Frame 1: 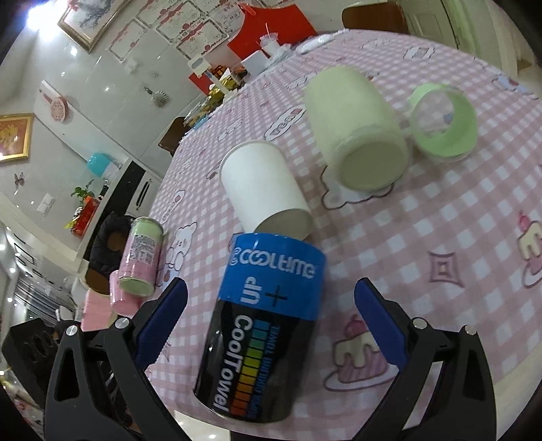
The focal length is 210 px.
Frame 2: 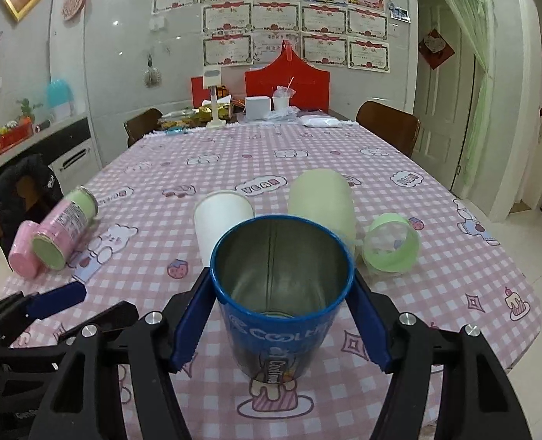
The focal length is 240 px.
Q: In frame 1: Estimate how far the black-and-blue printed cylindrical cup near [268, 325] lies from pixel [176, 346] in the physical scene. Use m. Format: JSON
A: {"value_m": 0.184}
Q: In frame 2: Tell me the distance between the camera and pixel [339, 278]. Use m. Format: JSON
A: {"value_m": 0.117}
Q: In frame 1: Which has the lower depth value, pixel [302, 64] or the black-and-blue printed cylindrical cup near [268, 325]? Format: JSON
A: {"value": "black-and-blue printed cylindrical cup near [268, 325]"}
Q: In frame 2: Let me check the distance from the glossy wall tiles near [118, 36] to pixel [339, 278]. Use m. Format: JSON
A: {"value_m": 1.636}
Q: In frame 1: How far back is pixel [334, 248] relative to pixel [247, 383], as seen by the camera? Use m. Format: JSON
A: {"value_m": 0.070}
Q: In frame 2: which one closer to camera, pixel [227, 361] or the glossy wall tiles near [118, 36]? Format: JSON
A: {"value": "pixel [227, 361]"}
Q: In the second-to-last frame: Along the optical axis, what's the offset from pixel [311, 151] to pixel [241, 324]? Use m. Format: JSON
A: {"value_m": -0.137}
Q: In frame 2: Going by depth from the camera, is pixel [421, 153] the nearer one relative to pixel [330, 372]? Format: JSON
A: {"value": false}
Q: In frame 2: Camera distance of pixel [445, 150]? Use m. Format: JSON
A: {"value_m": 1.742}
